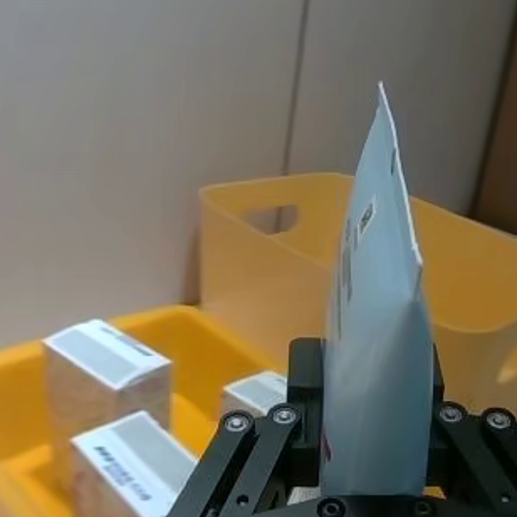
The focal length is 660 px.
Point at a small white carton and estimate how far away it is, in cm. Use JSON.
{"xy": [133, 469], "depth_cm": 26.8}
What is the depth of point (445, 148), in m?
0.933
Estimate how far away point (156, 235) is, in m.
0.564
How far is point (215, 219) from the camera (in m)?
0.540
